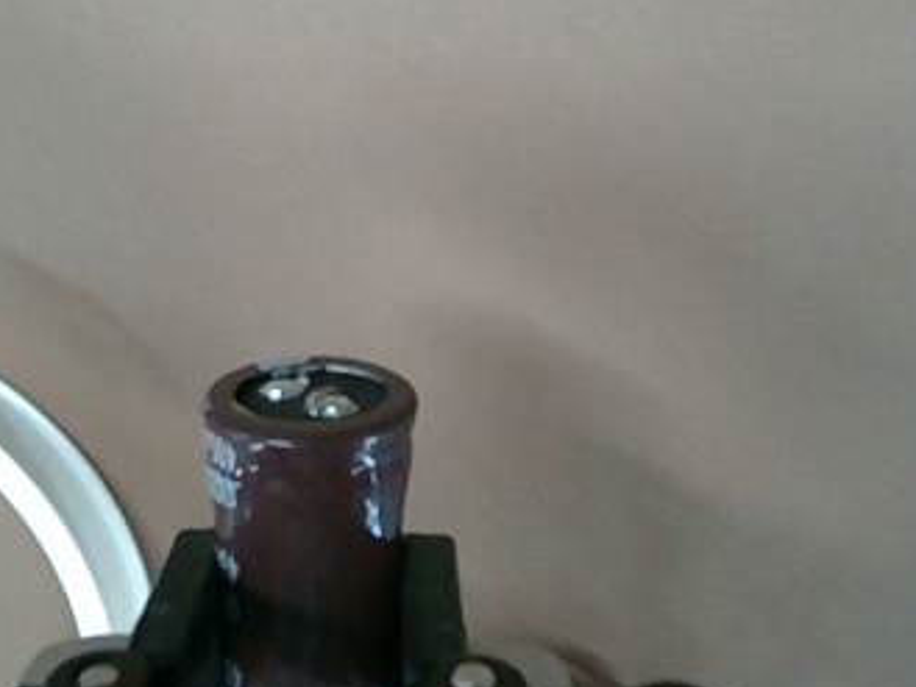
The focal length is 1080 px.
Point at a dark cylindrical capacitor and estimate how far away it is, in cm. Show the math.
Position in the image: (310, 435)
Opposite edges: (226, 595), (399, 595)
Apparent span = 399 - 226 = 173 px
Physical span: about 2.4 cm
Distance = focal length * physical span / apparent span = 1080 * 2.4 / 173 = 15.0 cm
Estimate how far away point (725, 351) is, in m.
0.23
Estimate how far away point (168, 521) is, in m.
0.27
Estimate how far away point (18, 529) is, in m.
0.28
